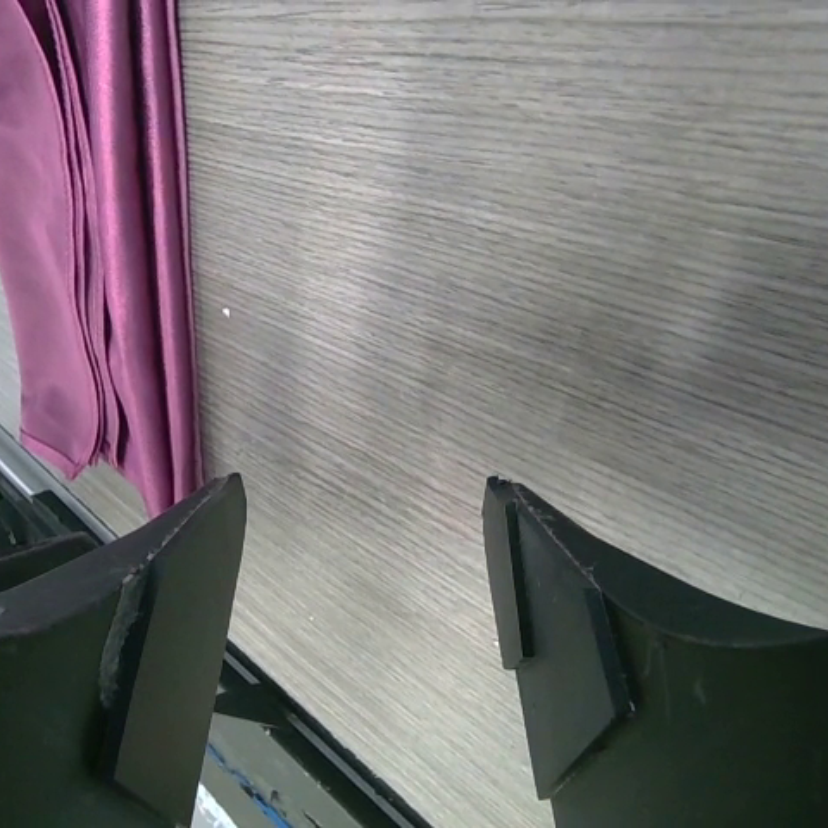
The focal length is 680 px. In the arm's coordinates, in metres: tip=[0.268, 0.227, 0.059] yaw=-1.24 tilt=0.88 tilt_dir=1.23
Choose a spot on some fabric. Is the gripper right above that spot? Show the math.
Fabric: at (61, 87)
Going straight down, the gripper lands at: (484, 435)
Error right in the image: about -0.192 m
Error up in the image: about 0.093 m
Image right, in the arm's axes = (cos(yaw), sin(yaw)) = (cos(-1.24), sin(-1.24)) = (0.325, -0.946)
Image up, in the arm's axes = (-sin(yaw), cos(yaw)) = (0.946, 0.325)
Move = error right * image right + error up * image up = -0.192 * (0.325, -0.946) + 0.093 * (0.946, 0.325) = (0.026, 0.212) m
Goal = tip + move = (0.268, 0.227) + (0.026, 0.212) = (0.294, 0.439) m
Distance to move = sqrt(0.026^2 + 0.212^2) = 0.214 m
Lined up (within 0.02 m)? 0.214 >= 0.02, so no
